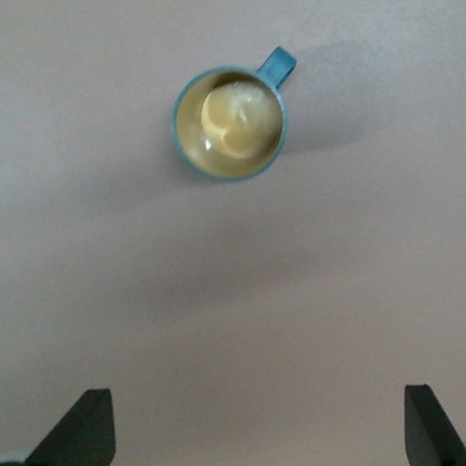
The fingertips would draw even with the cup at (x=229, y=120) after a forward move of 30.3 cm.
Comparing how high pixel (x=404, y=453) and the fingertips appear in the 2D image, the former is lower.
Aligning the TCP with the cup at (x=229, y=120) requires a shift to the left.
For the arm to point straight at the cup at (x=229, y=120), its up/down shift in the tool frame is 11.0 cm up.
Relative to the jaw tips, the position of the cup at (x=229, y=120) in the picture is higher.
